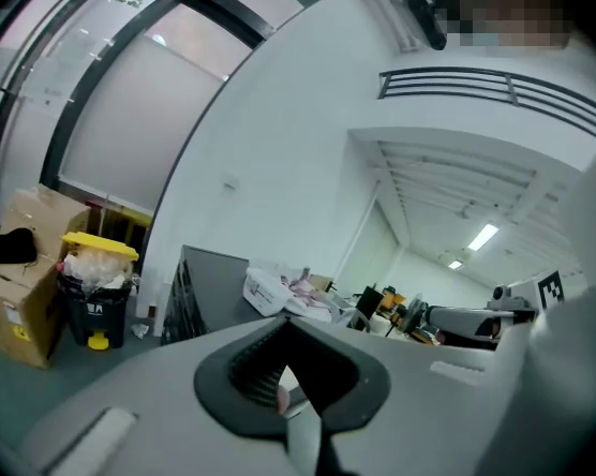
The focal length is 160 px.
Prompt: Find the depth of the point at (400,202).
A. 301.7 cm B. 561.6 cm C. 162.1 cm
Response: A. 301.7 cm

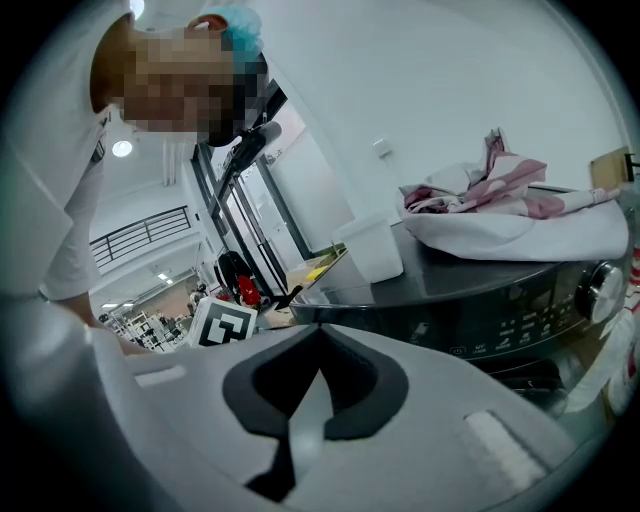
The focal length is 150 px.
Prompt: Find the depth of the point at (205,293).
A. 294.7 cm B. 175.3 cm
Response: A. 294.7 cm

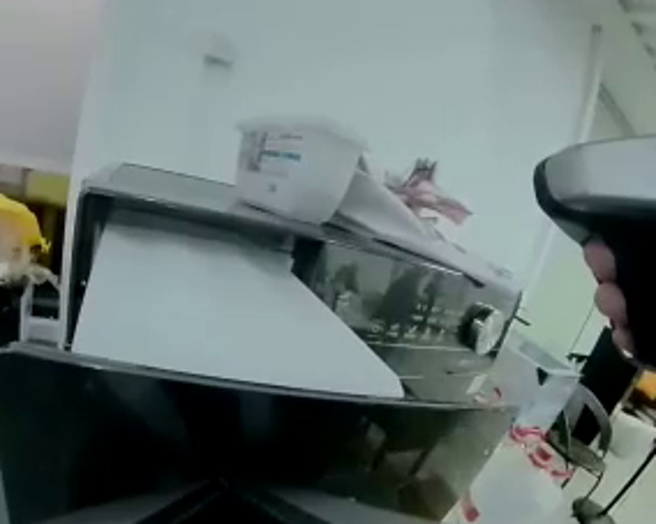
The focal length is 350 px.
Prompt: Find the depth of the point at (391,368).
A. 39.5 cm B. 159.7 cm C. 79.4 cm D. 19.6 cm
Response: A. 39.5 cm

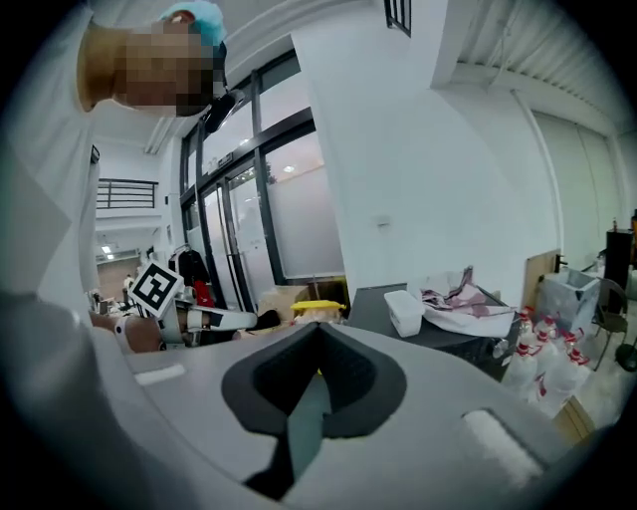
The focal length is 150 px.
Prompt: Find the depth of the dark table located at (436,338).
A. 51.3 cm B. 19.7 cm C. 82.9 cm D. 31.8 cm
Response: D. 31.8 cm

